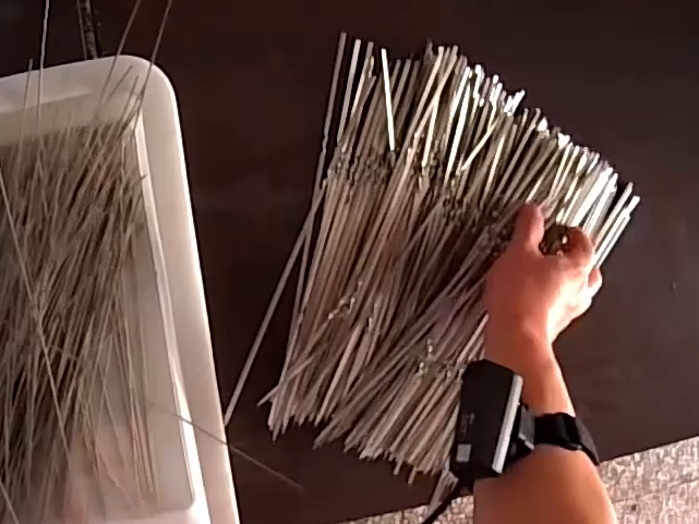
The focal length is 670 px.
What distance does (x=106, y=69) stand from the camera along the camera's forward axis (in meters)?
0.370

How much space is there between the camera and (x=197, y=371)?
16.62 inches

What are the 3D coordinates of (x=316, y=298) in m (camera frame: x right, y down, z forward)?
(-0.028, 0.030, 0.555)

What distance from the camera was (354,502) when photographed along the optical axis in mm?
597

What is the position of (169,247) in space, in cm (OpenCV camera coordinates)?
(-11.0, -1.1, 40.5)

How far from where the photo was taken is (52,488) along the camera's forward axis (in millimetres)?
515

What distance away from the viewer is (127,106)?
38.8 cm

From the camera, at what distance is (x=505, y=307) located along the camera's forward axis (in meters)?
0.486

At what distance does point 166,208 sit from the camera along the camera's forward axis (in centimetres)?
40.2

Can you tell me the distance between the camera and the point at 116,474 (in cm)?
53.5

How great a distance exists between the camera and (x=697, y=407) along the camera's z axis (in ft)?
2.242

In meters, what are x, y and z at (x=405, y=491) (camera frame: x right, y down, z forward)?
(0.056, 0.215, 0.605)
